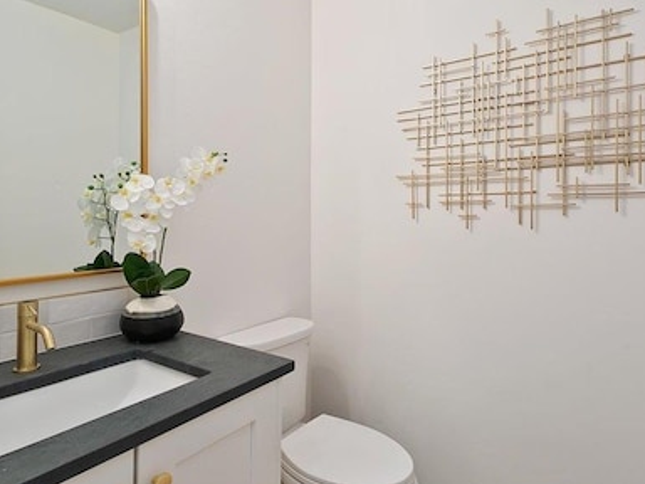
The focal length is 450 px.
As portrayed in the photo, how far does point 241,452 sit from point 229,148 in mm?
1049

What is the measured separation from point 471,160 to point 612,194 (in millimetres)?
465

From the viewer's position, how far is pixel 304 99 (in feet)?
6.64

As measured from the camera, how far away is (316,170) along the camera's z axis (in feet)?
6.77

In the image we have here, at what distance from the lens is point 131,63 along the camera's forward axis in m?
1.35

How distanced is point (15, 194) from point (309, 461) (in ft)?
3.72

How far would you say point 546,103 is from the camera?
1.45 m

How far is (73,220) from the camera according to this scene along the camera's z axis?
125cm

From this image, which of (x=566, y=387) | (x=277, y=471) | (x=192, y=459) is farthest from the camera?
(x=566, y=387)

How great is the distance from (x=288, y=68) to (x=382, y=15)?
45 cm

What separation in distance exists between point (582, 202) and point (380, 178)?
0.76 meters

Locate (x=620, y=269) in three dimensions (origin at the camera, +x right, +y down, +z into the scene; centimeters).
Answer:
(93, 8, 136)

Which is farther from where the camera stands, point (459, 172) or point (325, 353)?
point (325, 353)

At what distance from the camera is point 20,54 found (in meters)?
1.15

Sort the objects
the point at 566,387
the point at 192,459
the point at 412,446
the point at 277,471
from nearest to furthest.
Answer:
1. the point at 192,459
2. the point at 277,471
3. the point at 566,387
4. the point at 412,446

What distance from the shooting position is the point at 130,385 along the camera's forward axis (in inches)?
46.8

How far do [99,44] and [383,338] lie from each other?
4.81ft

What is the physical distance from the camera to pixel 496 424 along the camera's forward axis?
162 cm

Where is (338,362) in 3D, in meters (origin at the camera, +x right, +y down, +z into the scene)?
(0.08, 0.54, 2.04)

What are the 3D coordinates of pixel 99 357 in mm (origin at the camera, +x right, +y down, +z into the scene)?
(-557, 287, 1153)

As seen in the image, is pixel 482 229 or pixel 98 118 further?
pixel 482 229

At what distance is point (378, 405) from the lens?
6.29ft
